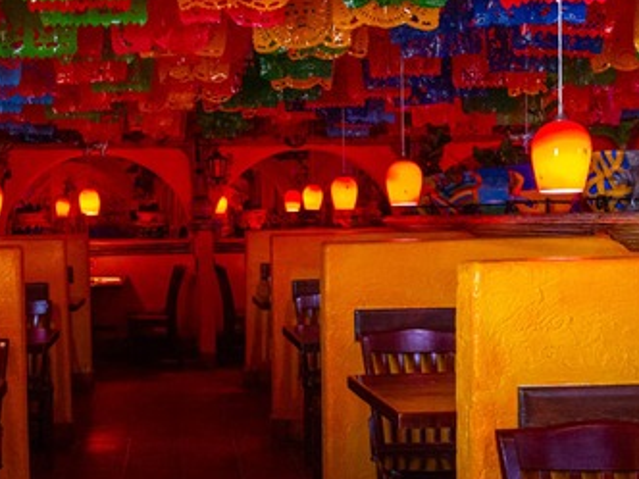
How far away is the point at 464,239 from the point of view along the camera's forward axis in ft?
18.1

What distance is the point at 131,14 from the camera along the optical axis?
4.83 meters

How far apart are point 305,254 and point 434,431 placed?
3988mm

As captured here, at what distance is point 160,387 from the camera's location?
11018 millimetres

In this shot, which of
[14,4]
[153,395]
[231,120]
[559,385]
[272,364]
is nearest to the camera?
[559,385]

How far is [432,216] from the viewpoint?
403 inches

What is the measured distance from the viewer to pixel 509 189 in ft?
27.4

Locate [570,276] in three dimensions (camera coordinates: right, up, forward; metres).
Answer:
(0.64, -0.10, 2.92)

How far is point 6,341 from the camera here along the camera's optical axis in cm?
464

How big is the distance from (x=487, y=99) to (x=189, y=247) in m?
6.79

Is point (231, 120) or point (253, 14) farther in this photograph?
point (231, 120)

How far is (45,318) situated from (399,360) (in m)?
3.46

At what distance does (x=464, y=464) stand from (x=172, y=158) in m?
13.5

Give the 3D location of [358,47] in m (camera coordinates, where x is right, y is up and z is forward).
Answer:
(0.22, 1.13, 6.44)

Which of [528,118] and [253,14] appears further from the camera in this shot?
[528,118]

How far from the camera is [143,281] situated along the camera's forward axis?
1510 centimetres

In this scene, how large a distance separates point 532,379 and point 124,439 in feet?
18.2

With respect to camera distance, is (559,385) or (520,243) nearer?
(559,385)

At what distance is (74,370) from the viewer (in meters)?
10.2

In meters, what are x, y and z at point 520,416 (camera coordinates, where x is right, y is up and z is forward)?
(0.51, -0.46, 2.89)

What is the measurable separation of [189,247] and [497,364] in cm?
1252

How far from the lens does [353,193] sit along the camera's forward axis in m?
11.0

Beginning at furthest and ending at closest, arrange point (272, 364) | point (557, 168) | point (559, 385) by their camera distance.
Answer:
point (272, 364) → point (557, 168) → point (559, 385)
